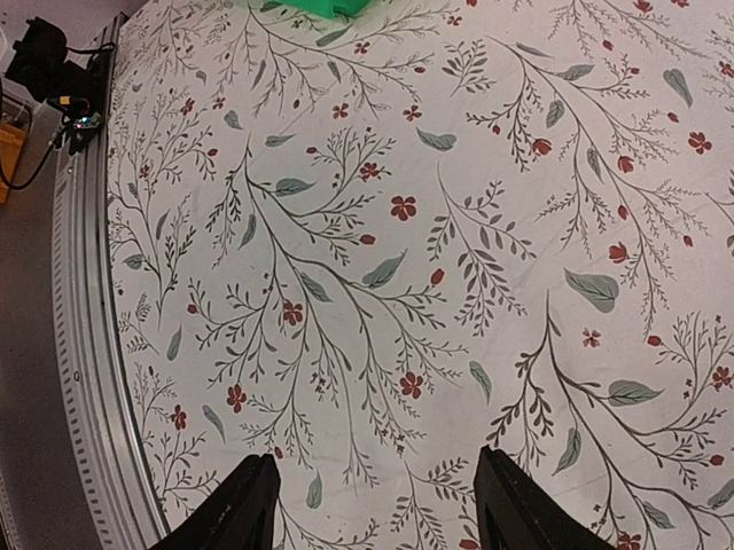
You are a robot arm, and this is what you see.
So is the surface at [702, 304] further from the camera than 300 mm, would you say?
no
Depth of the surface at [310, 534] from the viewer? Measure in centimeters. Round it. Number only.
21
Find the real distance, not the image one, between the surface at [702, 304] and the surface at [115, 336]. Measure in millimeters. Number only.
447
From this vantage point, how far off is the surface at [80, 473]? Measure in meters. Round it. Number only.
0.30
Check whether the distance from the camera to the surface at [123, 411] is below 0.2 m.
no
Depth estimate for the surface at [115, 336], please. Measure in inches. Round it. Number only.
12
